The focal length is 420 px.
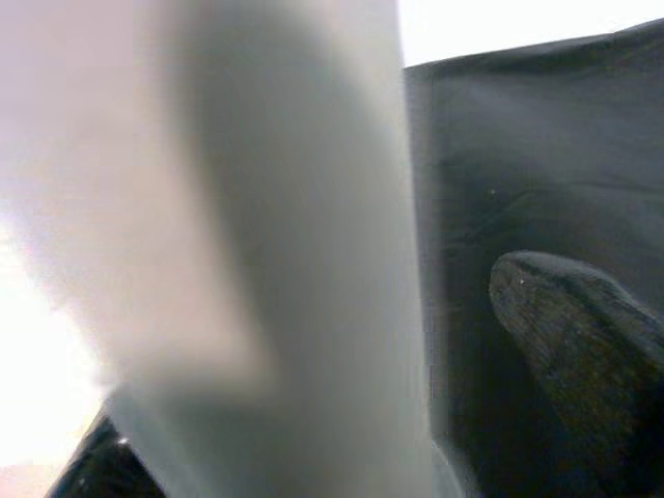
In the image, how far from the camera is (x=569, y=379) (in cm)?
7.3

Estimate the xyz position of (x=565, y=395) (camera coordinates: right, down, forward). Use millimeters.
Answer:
(41, 27, 74)

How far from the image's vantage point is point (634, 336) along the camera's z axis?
2.48 inches

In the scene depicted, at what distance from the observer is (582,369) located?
71 millimetres

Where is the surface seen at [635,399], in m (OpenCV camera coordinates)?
(0.045, 0.023, 0.061)

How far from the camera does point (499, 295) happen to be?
0.094 meters

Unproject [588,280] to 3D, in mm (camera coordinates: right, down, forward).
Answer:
(46, 7, 74)

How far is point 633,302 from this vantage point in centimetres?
7.0

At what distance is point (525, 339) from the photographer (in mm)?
85

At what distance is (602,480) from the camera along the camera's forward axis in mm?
64

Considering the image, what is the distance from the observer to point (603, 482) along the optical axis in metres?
0.064

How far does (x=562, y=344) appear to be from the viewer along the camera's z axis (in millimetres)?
75
